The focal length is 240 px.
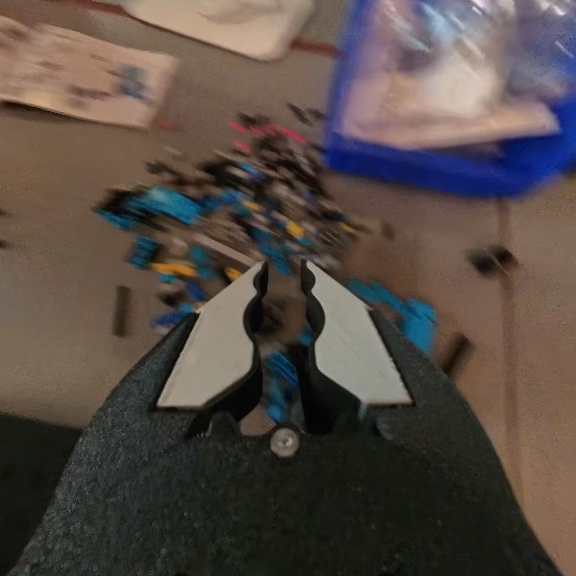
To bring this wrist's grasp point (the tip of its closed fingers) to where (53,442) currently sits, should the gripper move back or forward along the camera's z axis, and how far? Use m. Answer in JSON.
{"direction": "forward", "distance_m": 0.026}

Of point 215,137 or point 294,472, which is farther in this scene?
point 215,137

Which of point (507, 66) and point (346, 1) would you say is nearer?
point (507, 66)

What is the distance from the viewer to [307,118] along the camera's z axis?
0.987 feet

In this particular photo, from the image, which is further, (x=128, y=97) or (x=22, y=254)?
(x=128, y=97)

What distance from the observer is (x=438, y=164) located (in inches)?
8.85

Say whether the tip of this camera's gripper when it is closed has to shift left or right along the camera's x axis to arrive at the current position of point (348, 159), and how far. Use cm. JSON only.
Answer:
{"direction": "right", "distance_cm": 6.1}

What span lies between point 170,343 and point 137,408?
0.89 inches

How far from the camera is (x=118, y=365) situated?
20.9 centimetres

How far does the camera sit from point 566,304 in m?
0.243

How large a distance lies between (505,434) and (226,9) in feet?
1.968

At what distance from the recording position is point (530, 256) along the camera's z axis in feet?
0.843

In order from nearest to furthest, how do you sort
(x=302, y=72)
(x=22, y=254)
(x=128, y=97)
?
1. (x=22, y=254)
2. (x=128, y=97)
3. (x=302, y=72)

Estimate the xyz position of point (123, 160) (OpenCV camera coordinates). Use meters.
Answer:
(-0.185, -0.143, 0.271)

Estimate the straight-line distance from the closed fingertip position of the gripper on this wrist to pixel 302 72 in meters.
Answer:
0.326

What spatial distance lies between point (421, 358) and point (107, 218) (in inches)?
11.51

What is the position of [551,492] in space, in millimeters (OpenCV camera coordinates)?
(214, 166, 196)

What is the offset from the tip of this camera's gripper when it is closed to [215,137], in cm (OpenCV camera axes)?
(-8.5, -16.4, 13.4)

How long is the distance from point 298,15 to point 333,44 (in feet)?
0.233

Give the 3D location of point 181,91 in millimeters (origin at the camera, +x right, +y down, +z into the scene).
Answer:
(-135, -249, 306)

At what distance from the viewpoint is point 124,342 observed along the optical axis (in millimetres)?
215

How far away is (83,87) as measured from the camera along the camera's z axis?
292mm

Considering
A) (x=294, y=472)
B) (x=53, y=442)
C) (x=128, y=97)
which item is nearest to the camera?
(x=294, y=472)

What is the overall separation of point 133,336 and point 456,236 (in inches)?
13.31

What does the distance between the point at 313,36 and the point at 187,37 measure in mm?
178

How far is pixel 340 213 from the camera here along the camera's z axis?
25.4 centimetres

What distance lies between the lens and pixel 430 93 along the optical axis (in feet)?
0.679
